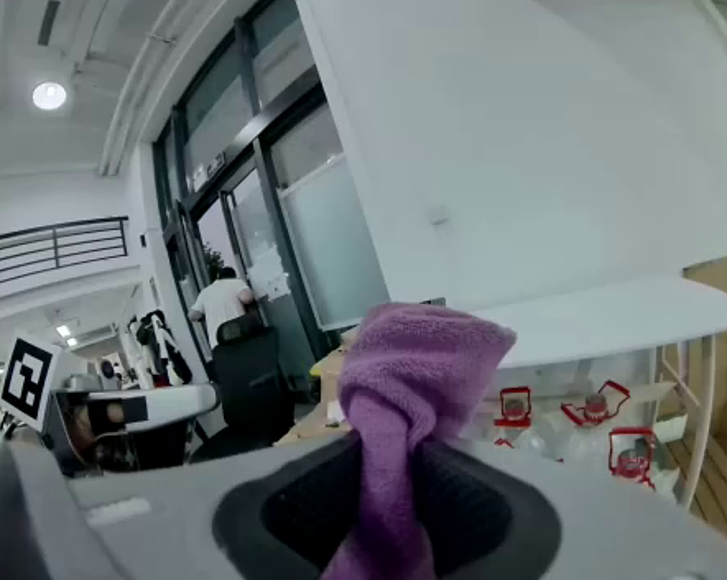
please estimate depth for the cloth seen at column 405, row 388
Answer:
0.09 m.
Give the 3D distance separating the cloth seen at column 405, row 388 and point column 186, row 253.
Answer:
3.19 m.
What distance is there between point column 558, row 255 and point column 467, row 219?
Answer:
0.46 m.
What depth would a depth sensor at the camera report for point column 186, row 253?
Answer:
2.52 m.
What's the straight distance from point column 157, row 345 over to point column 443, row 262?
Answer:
4.03 m.
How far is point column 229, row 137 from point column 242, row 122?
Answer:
0.29 m.
